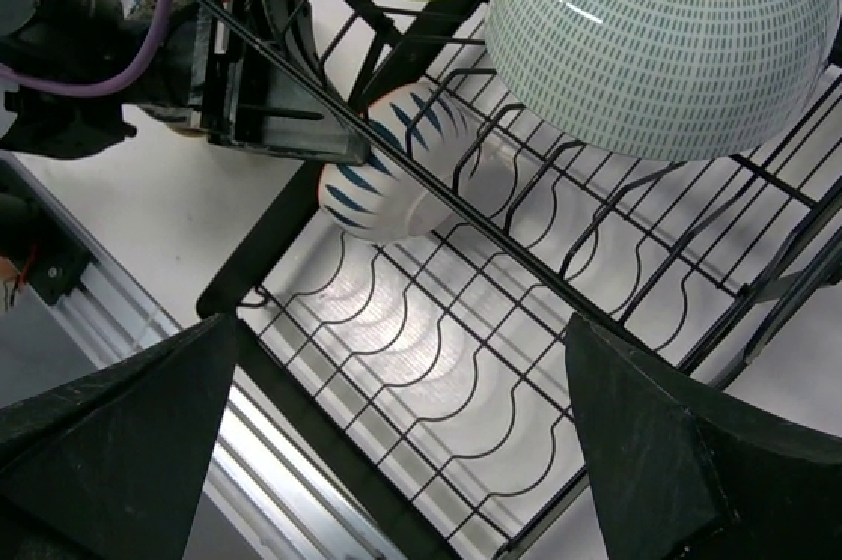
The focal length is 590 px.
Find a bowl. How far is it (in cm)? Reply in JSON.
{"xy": [663, 27], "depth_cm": 15.4}
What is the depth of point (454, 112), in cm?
37.3
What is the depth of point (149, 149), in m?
0.588
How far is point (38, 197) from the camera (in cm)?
62.8
